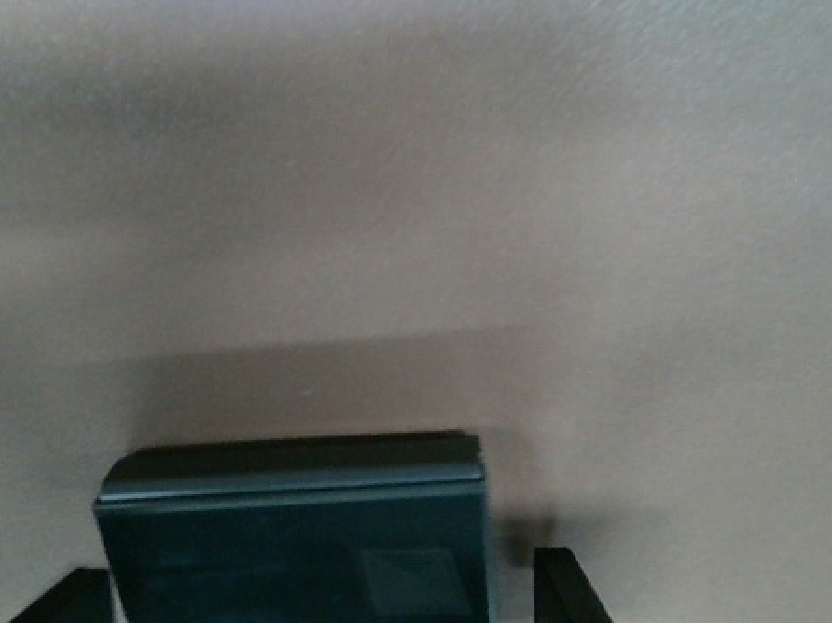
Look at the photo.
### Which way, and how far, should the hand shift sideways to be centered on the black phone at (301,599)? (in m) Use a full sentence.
To line the gripper up with the black phone at (301,599), it needs to move 0.002 m left.

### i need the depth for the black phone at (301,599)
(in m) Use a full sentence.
The black phone at (301,599) lies at roughly 0.133 m from the camera.

